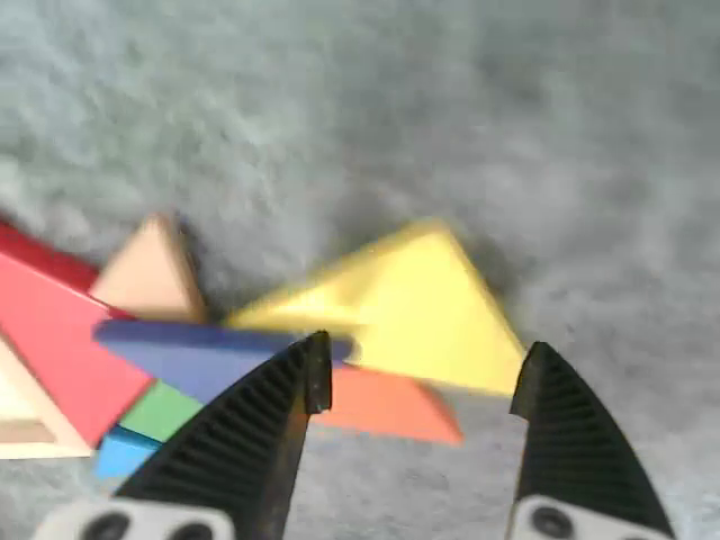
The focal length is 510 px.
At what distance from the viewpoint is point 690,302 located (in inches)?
5.31

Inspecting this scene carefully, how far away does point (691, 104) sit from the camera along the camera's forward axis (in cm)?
9.9

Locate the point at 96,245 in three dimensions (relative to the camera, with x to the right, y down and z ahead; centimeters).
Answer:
(-7.0, -0.6, 12.9)

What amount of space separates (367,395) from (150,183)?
0.084 m

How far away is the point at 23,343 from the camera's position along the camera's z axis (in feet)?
0.467

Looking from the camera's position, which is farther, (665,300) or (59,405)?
(59,405)

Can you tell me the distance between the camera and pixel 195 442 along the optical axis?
8.8 cm

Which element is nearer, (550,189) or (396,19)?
(396,19)

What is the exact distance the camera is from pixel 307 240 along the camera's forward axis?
127 mm

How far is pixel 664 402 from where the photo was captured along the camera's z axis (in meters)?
0.163

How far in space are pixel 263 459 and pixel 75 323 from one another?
3.14 inches

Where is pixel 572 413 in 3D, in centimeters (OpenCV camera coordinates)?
(3.8, 2.7, 9.8)

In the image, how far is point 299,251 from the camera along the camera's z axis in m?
0.129

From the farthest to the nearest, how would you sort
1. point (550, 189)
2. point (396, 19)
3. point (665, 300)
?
point (665, 300) > point (550, 189) > point (396, 19)

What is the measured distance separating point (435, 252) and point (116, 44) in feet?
0.250

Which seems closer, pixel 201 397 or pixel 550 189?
pixel 550 189

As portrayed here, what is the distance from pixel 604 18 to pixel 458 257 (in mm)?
54

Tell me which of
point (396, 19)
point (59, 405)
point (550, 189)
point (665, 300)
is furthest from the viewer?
point (59, 405)

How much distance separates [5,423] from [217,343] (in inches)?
4.48

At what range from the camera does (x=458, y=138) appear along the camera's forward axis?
0.106 metres

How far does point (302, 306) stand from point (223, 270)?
0.024m

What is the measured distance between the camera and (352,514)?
223mm

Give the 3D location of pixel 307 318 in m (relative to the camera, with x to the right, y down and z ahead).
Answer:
(-0.017, 0.013, 0.132)
